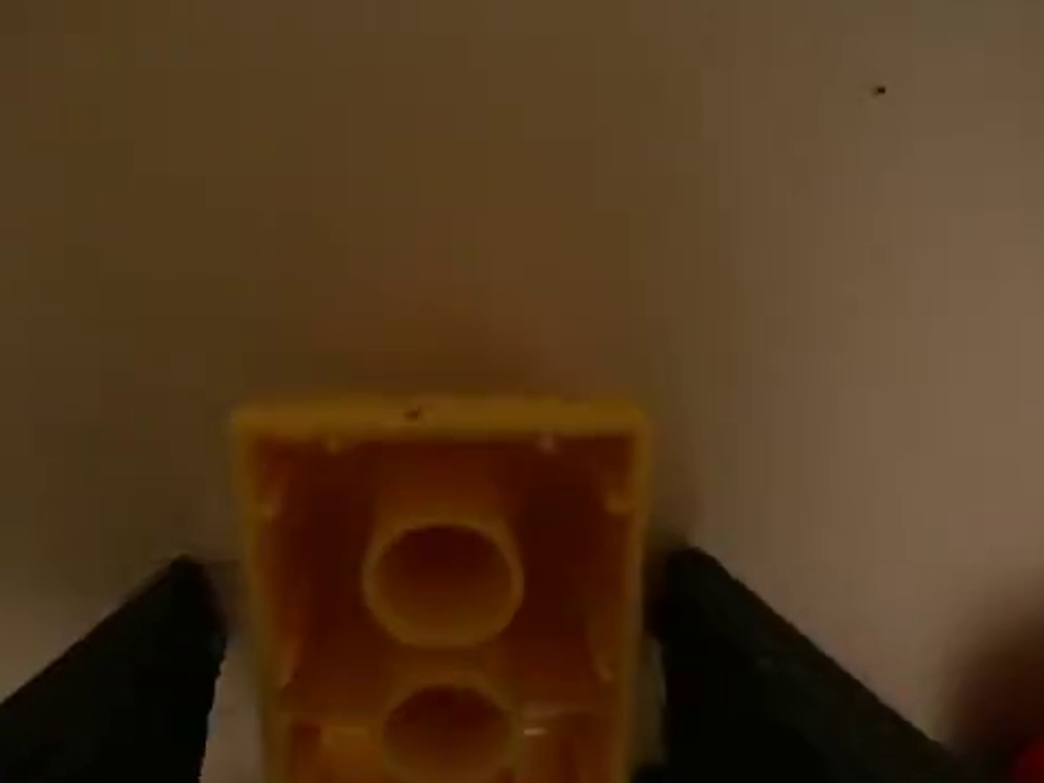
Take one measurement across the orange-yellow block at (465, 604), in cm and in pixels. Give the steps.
Real span ≈ 3.4 cm
Edges: (251, 604), (640, 604)
Span in pixels = 640 - 251 = 389 px
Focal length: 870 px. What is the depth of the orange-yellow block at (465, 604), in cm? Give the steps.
Depth = focal length · real span / span in pixels = 870 · 3.4 / 389 = 7.6 cm
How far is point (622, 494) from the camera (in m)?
0.074
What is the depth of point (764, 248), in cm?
8.1
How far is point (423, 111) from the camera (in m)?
0.076
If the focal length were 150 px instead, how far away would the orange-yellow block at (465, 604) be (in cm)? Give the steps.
Depth = focal length · real span / span in pixels = 150 · 3.4 / 389 = 1.3 cm
